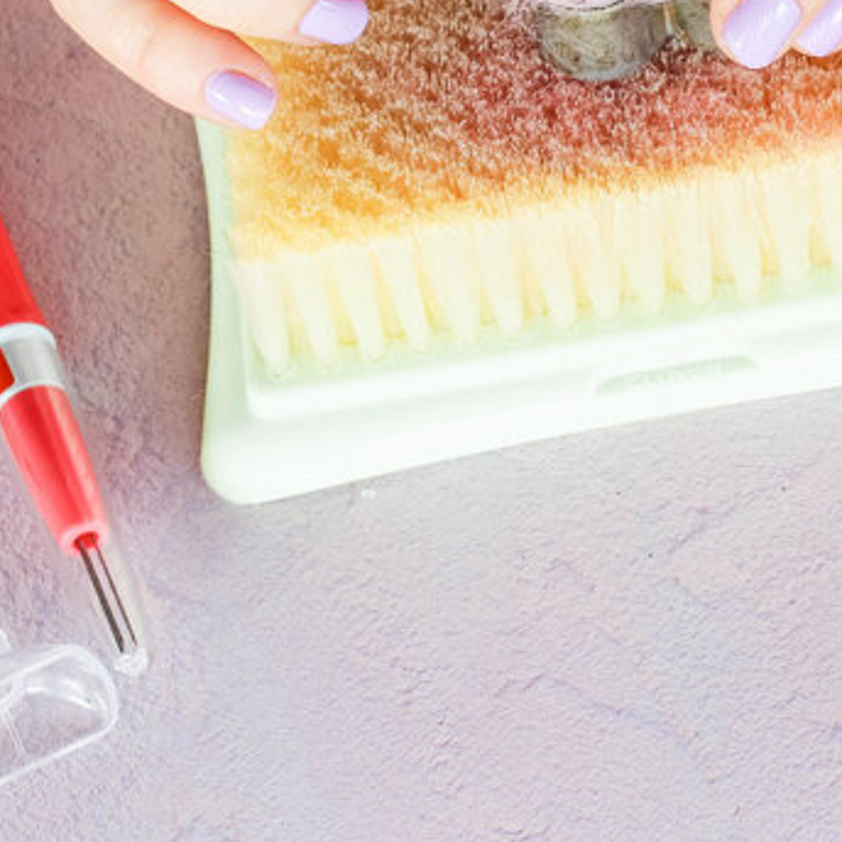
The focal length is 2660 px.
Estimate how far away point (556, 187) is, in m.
0.402
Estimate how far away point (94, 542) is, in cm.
40.4
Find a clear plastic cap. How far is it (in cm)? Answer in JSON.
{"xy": [3, 715], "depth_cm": 39.0}
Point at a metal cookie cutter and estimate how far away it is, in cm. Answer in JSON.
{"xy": [622, 33], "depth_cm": 40.1}
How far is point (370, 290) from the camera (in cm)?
40.8
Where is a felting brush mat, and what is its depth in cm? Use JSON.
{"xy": [632, 233], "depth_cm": 40.5}
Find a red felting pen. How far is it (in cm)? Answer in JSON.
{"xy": [1, 326], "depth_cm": 41.4}
